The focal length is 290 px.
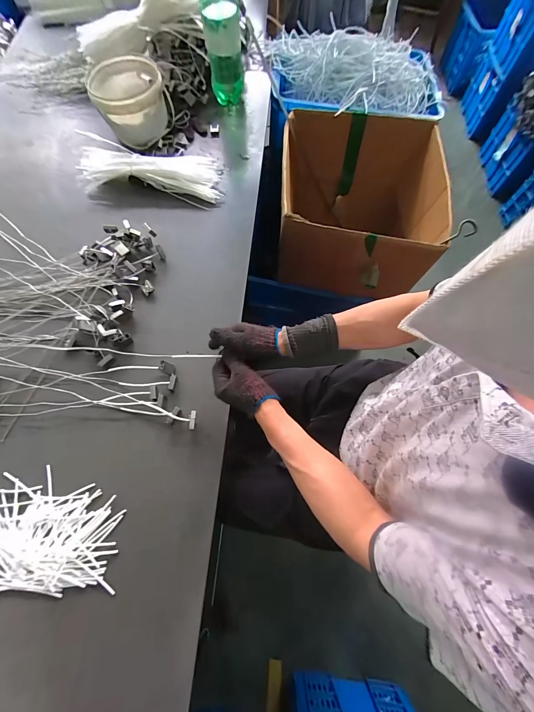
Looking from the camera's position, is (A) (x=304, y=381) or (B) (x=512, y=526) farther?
(A) (x=304, y=381)

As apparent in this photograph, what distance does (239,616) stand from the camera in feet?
3.555

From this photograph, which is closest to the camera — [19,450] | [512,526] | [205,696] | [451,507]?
[512,526]

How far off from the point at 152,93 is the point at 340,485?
1119mm

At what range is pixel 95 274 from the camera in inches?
28.87

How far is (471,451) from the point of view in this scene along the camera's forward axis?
24.6 cm

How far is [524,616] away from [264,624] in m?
1.288

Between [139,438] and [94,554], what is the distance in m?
0.219

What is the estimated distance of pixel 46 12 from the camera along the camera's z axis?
1.372 m

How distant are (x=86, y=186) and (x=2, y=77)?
0.873 metres

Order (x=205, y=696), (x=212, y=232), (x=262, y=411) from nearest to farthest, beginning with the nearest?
1. (x=262, y=411)
2. (x=212, y=232)
3. (x=205, y=696)

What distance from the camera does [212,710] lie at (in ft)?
3.060

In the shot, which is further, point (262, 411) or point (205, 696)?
point (205, 696)

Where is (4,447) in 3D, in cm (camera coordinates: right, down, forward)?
(-57.3, 20.0, 63.5)

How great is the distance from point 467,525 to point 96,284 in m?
0.831

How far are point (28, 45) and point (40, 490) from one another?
1715mm

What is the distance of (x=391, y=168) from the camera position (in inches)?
42.75

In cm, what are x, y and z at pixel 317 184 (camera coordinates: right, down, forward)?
(19.9, -67.3, 114.2)

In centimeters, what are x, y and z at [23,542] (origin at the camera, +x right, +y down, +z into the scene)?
(-46.7, 35.8, 55.8)

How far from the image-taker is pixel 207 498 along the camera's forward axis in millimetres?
610

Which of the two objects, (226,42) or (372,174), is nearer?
(226,42)

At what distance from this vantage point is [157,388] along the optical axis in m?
0.649

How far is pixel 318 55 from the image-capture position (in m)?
1.053
